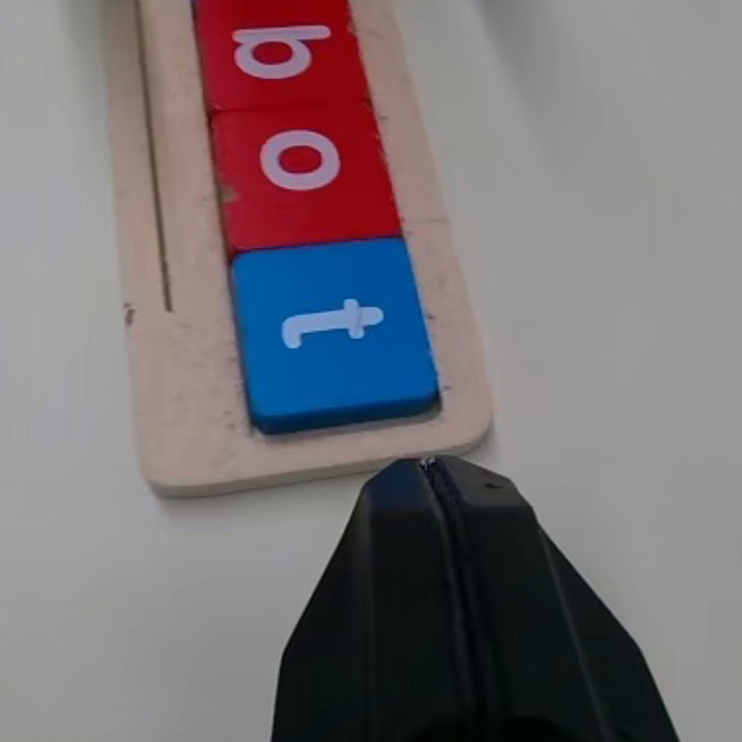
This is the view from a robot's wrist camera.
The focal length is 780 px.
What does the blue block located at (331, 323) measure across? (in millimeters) It measures about 33 mm.
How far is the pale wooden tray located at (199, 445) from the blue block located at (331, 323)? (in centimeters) Straight line: 3 cm.
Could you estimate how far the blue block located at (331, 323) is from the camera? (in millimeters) I'd say 140 mm.
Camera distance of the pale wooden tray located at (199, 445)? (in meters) The depth is 0.13 m.
